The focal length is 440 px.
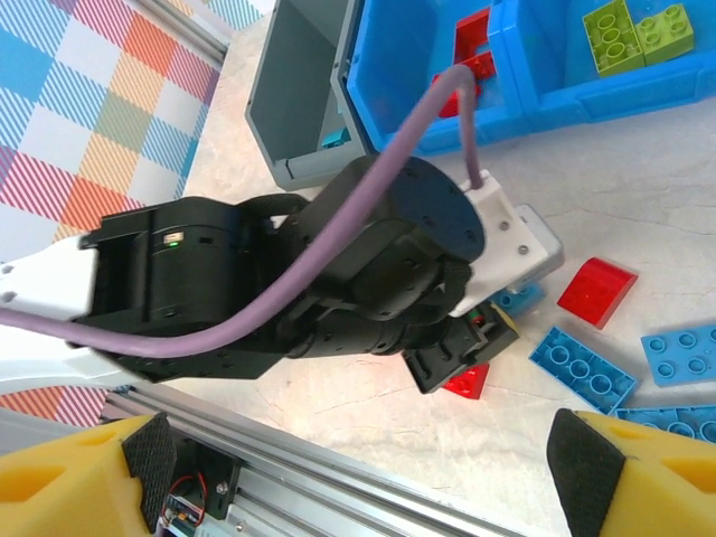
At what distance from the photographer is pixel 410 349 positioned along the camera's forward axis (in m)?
0.280

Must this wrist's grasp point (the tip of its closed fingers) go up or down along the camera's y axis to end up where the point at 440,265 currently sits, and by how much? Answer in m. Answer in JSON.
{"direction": "up", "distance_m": 0.037}

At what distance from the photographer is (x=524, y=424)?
33.7 centimetres

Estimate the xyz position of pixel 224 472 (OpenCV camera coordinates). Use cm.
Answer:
(-15.2, 23.9, 51.6)

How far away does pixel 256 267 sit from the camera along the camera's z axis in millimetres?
209

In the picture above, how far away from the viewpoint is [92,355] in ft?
0.582

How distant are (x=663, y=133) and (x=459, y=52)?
0.215m

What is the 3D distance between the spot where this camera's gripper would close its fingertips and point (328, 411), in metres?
0.386

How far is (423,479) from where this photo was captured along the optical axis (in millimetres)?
374

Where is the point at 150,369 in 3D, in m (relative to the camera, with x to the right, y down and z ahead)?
(-0.091, 0.045, 0.196)

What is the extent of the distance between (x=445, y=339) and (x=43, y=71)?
80.7cm

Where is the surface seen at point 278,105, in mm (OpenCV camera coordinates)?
(-94, -205, 548)

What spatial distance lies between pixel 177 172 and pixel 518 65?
29.59 inches

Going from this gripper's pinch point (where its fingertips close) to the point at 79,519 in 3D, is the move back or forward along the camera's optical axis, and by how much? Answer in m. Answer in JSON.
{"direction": "back", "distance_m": 0.029}

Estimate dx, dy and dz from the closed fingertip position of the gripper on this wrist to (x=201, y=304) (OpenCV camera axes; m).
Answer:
(-0.061, -0.021, 0.081)

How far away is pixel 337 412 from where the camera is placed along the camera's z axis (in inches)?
17.84

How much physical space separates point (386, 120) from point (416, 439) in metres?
0.308

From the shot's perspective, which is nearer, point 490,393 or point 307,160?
point 490,393

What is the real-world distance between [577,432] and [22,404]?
854 millimetres

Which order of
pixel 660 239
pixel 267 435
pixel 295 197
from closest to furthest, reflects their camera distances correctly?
pixel 295 197, pixel 660 239, pixel 267 435

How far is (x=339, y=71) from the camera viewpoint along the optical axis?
16.73 inches

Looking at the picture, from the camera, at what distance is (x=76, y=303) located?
7.05 inches

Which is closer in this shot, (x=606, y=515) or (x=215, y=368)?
(x=606, y=515)

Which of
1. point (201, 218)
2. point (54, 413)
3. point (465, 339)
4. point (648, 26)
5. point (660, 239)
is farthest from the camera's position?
point (54, 413)

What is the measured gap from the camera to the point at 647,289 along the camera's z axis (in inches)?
12.27

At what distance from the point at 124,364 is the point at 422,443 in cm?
27.5

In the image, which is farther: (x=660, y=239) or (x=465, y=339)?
(x=660, y=239)
